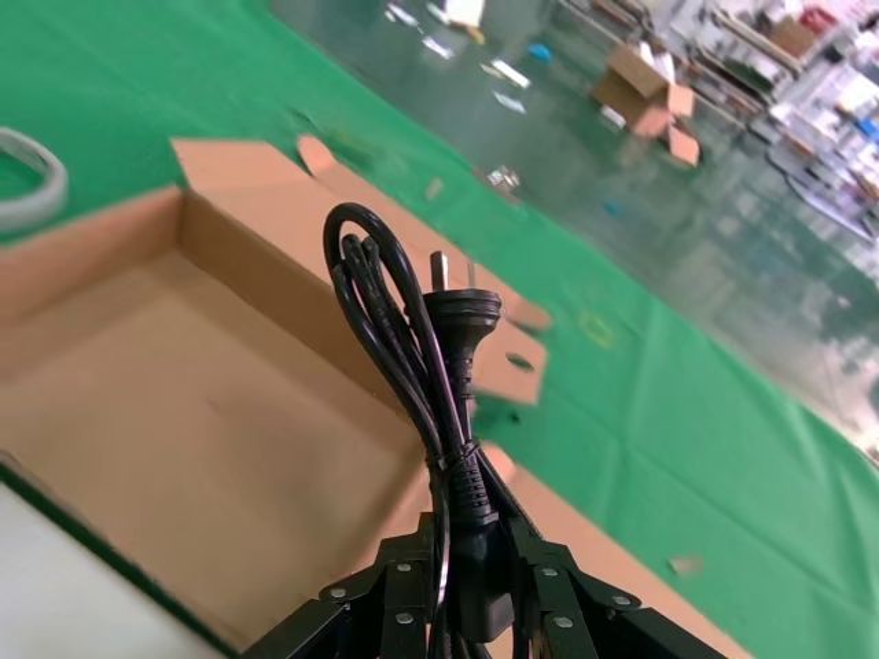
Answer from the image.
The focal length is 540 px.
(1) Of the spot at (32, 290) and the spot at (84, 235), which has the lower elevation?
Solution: The spot at (32, 290).
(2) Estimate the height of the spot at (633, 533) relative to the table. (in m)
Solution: About 0.000 m.
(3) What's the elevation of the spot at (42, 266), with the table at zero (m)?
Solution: About 0.033 m.
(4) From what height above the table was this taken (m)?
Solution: About 0.288 m.
